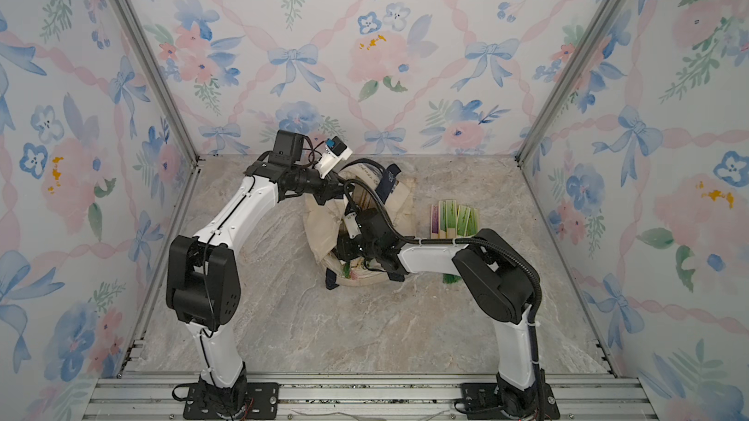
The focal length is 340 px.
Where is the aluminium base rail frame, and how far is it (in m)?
(316, 413), 0.747 m
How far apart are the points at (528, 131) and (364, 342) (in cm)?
90.0
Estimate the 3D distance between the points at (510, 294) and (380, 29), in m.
0.74
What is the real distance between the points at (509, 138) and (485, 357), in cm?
74.8
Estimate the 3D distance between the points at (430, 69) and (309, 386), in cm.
90.7
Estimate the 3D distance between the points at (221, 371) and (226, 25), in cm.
82.4
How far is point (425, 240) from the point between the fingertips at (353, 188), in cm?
23.1
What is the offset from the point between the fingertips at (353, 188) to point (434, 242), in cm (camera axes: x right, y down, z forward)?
14.8, 10.8, -17.8
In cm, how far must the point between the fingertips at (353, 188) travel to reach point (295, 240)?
29.0
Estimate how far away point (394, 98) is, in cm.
108.9
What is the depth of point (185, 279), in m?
0.50
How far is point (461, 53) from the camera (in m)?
0.98
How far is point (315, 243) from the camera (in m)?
0.90
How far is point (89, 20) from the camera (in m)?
0.76
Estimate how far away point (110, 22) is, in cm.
83.8
